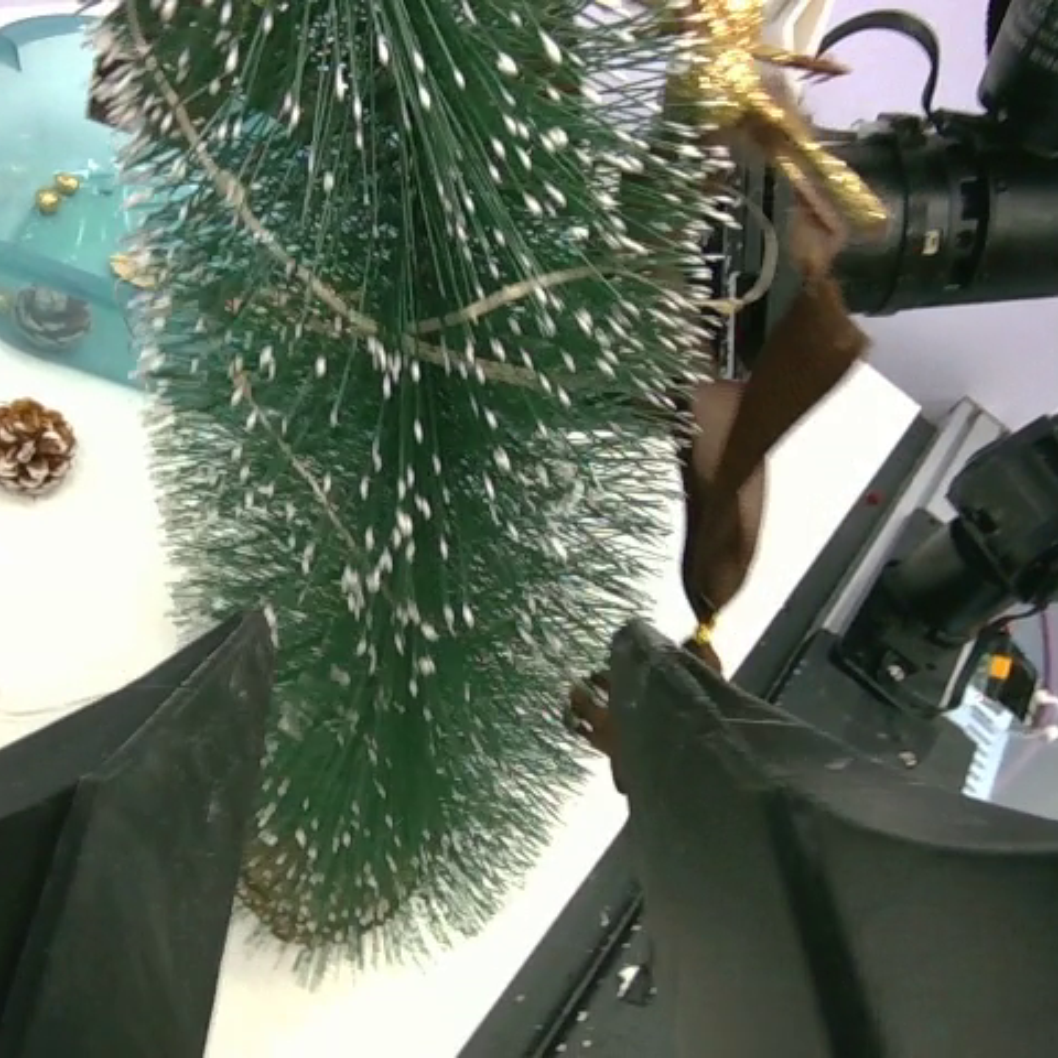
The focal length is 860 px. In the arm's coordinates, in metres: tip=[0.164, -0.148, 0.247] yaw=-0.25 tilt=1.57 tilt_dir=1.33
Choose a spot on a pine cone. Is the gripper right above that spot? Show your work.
Pine cone: pixel (25, 446)
Where the gripper would land: (248, 966)
Gap right in the picture ≈ -0.137 m
Gap up in the picture ≈ 0.195 m
Picture right, in the arm's axes = (cos(yaw), sin(yaw)) = (cos(-0.25), sin(-0.25)) = (0.969, -0.247)
Picture up, in the arm's axes = (-sin(yaw), cos(yaw)) = (0.247, 0.969)
Move = gap right × picture right + gap up × picture up = -0.137 × (0.969, -0.247) + 0.195 × (0.247, 0.969) = (-0.085, 0.223) m
Goal = tip + move = (0.164, -0.148) + (-0.085, 0.223) = (0.079, 0.075) m
Length of the move = √((-0.085)² + 0.223²) = 0.239 m
Lined up (within 0.02 m)? 0.239 ≥ 0.02, so no
